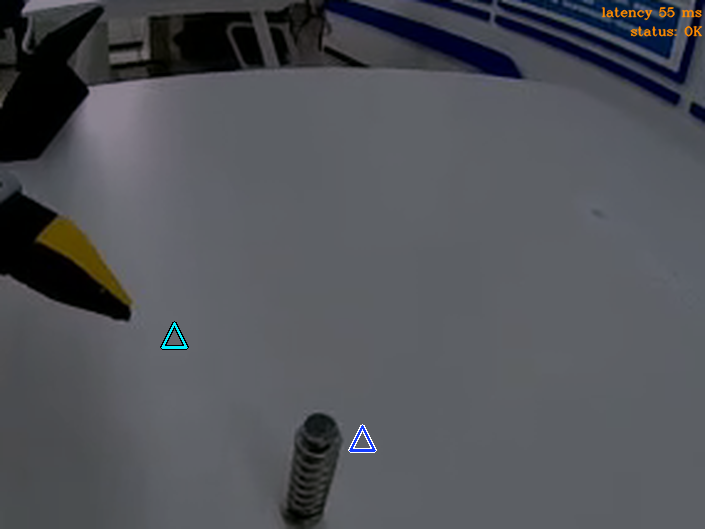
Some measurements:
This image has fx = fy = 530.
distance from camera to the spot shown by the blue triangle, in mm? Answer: approx. 230 millimeters
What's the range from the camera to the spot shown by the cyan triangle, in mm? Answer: approx. 265 millimeters
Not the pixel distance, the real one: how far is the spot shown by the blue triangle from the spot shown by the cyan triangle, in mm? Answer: approx. 114 millimeters
